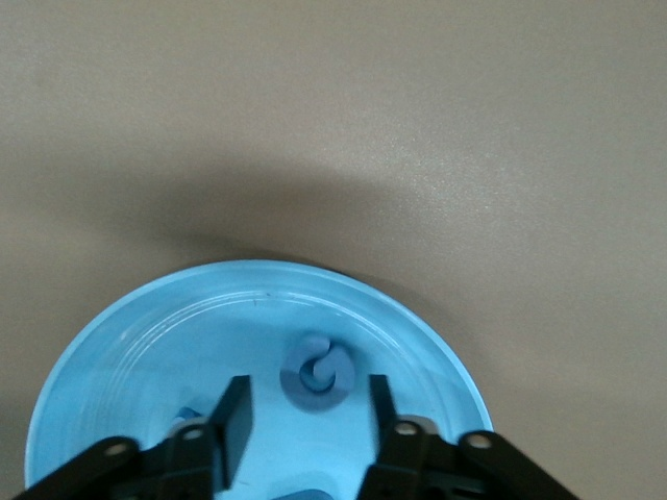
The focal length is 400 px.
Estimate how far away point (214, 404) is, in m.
0.186
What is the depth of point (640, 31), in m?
0.164
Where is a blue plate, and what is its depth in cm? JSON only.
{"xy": [165, 349], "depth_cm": 18.0}
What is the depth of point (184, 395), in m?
0.185
